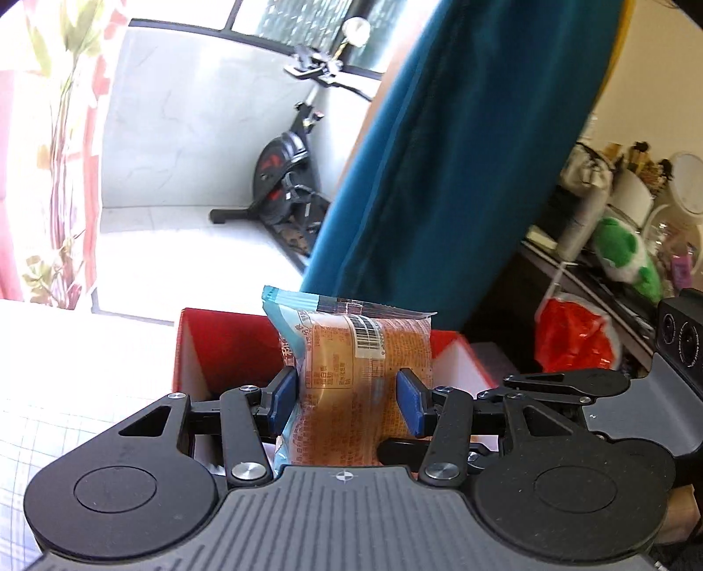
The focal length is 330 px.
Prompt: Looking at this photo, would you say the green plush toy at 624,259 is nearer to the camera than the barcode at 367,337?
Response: No.

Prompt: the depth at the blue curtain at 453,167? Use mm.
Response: About 386 mm.

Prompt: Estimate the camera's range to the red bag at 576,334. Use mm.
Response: About 386 mm.

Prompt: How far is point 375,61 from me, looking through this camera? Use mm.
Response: About 1627 mm.

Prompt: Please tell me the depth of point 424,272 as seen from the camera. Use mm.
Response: About 488 mm.

